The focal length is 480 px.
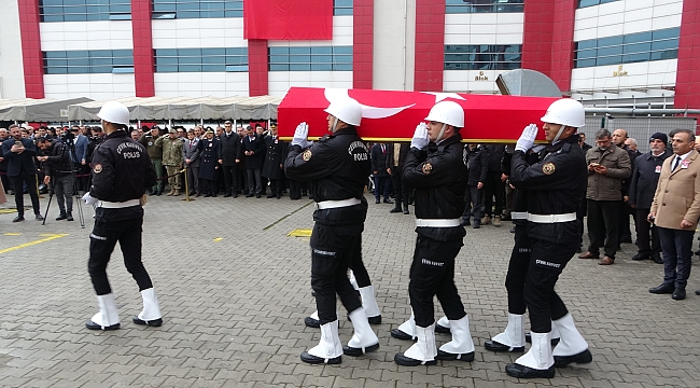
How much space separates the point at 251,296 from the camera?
18.1ft

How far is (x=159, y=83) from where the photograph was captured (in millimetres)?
30141

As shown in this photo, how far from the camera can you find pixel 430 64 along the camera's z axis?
95.0 feet

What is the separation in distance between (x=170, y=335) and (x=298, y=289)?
1728mm

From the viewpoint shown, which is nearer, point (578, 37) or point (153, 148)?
point (153, 148)

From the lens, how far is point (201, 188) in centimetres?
1505

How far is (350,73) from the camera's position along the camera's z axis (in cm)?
2912

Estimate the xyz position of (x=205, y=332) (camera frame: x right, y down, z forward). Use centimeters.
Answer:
(-137, 131, 451)

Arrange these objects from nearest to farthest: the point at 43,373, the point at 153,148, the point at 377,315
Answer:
the point at 43,373 → the point at 377,315 → the point at 153,148

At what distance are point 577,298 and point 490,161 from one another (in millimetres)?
4747

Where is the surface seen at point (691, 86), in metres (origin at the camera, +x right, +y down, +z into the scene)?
(16.31, -5.11, 22.75)

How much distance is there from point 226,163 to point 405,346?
36.3 ft

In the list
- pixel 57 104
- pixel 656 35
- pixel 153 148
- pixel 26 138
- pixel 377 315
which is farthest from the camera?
pixel 656 35

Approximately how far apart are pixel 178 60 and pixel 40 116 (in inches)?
475

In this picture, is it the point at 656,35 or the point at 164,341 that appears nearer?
the point at 164,341

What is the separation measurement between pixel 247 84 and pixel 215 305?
26.3 m

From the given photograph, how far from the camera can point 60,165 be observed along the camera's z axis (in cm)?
1029

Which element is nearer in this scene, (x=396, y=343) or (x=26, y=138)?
(x=396, y=343)

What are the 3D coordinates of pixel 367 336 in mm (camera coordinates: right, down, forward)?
(152, 1224, 4090)

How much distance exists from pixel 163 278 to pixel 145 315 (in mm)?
1651

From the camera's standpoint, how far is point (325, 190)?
12.8 ft

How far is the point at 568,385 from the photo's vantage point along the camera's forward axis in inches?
144

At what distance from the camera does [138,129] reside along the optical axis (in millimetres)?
15883
